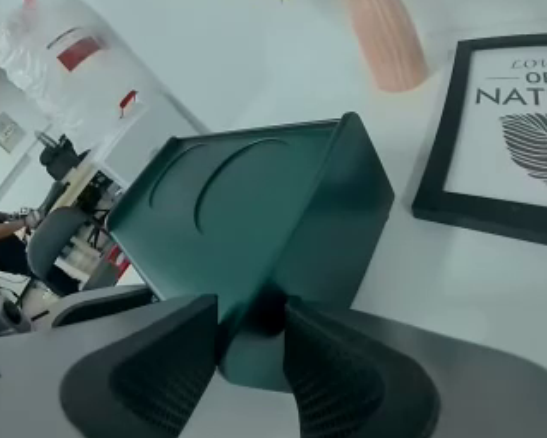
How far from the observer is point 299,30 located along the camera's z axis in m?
0.321

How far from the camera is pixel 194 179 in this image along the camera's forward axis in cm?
20.0

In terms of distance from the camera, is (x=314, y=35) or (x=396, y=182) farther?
(x=314, y=35)

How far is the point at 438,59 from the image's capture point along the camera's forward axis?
0.218 metres

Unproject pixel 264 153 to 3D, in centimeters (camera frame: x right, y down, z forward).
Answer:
(-0.5, -4.3, 16.7)

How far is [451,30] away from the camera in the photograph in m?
0.222

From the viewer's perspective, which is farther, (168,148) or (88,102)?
(88,102)

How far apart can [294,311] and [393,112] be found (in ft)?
0.683

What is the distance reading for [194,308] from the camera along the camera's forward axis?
0.095 metres

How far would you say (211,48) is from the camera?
0.439 m

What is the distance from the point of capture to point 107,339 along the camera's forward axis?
6.6 centimetres

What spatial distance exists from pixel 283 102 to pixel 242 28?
162 millimetres

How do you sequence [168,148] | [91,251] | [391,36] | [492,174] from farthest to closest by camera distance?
[91,251]
[168,148]
[391,36]
[492,174]

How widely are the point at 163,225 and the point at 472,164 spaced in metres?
0.218

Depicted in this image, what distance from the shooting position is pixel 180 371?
0.275 ft

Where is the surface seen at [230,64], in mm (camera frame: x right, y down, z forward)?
(-85, -311, 460)

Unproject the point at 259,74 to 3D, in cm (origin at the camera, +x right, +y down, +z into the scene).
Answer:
(-2.4, -27.6, 44.9)

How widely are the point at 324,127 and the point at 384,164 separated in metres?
0.082

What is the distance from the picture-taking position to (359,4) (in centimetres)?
17.1

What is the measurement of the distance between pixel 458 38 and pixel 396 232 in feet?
0.800

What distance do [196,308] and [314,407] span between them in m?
0.060

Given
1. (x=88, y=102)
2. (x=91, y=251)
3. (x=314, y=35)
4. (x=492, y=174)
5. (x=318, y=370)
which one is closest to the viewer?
(x=318, y=370)
